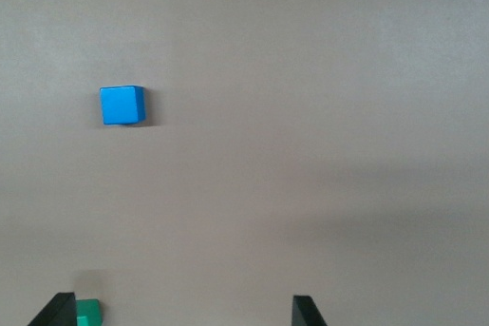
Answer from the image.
Question: how far the green cube seen at column 88, row 307 from the blue block seen at column 122, row 103
(in cm)
Answer: approximately 33.5 cm

Question: What width must the gripper clear to close on the blue block seen at column 122, row 103 (cm)?
Answer: approximately 5.7 cm

Question: Quick one: depth of the green cube (cm)?
Answer: approximately 58.8 cm

Question: If I'm looking through this camera, how far away is the blue block seen at column 122, row 103 (cm)?
Answer: approximately 48.9 cm

